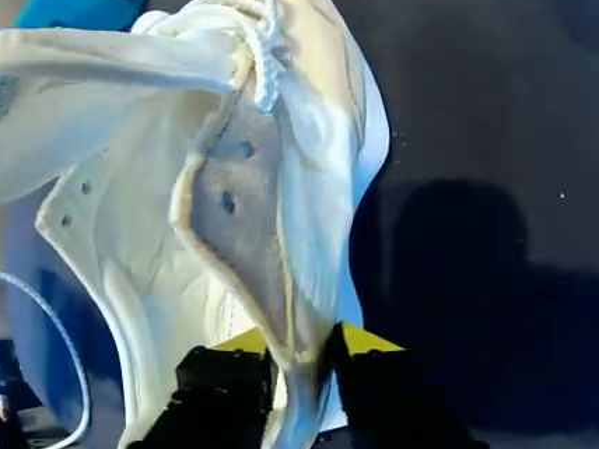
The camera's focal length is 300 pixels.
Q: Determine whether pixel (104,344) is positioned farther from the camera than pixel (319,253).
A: Yes
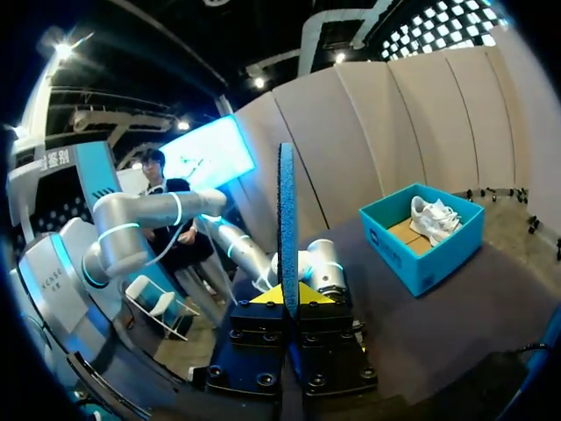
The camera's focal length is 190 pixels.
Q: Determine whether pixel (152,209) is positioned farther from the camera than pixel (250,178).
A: No
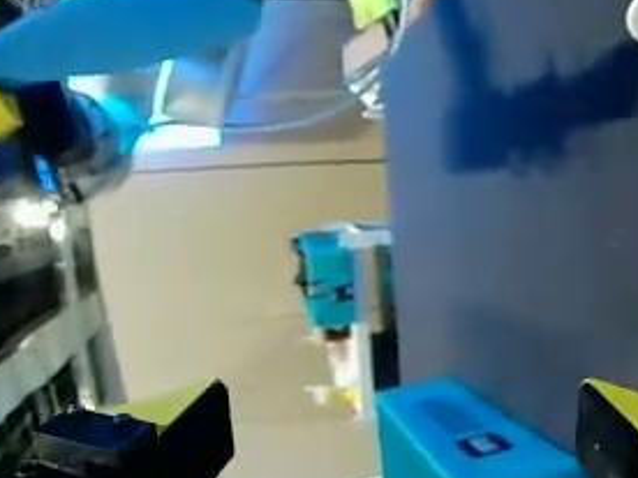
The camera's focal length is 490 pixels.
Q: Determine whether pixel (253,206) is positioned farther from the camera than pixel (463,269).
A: Yes
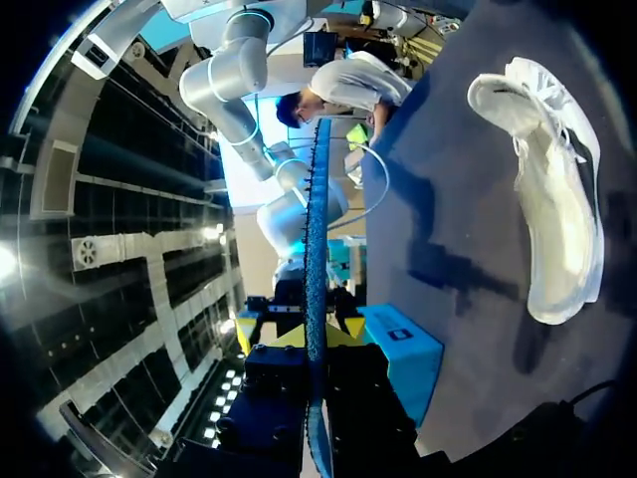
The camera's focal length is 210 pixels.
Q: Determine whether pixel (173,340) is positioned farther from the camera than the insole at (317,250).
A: Yes
